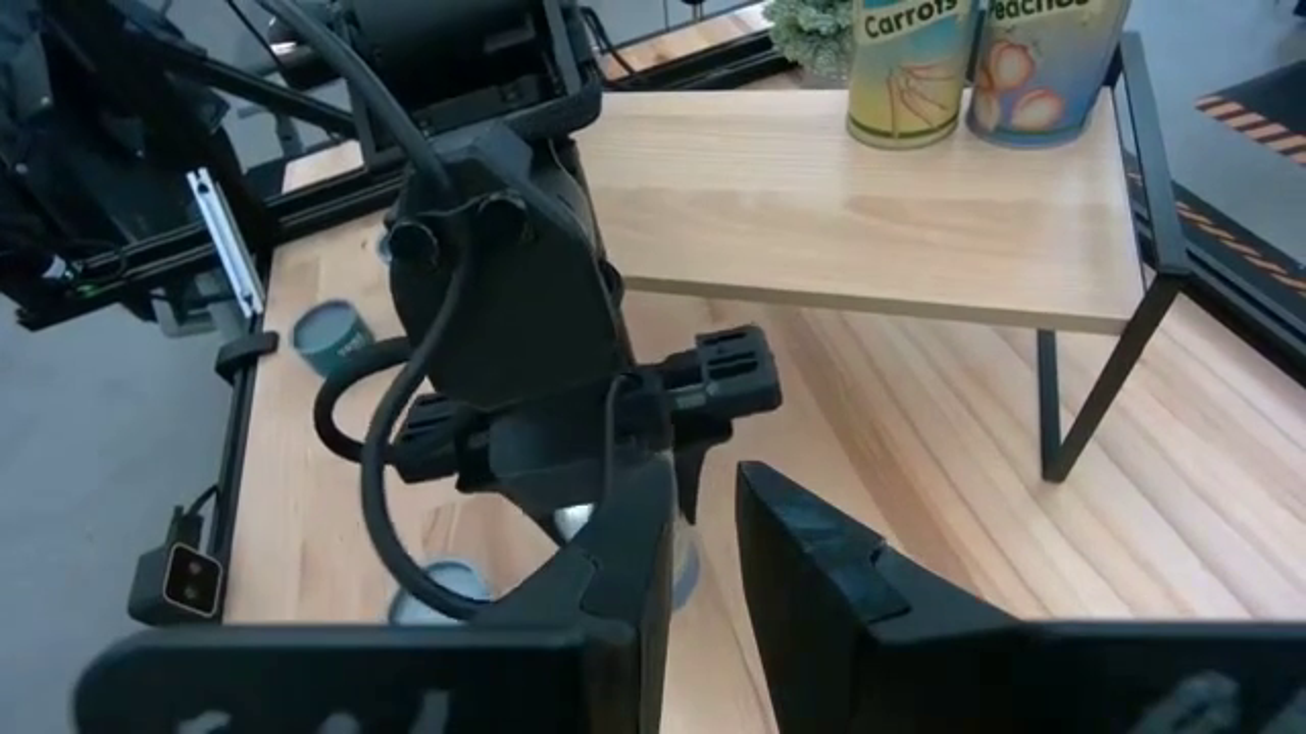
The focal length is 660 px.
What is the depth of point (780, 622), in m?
0.081
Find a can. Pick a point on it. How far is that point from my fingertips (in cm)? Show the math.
Where the fingertips would meet: at (712, 483), depth: about 10.9 cm
Can: at (1049, 39), depth: about 32.8 cm
Ahead = object depth - fingertip depth = 32.8 - 10.9 = 21.9 cm
Right of the fingertips: about 19.1 cm
Down from the fingertips: about -18.5 cm
Distance = sqrt(ahead^2 + right^2 + down^2) = sqrt(21.9^2 + 19.1^2 + (-18.5)^2) = 34.4 cm
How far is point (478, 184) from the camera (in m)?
0.172
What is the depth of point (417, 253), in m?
0.175
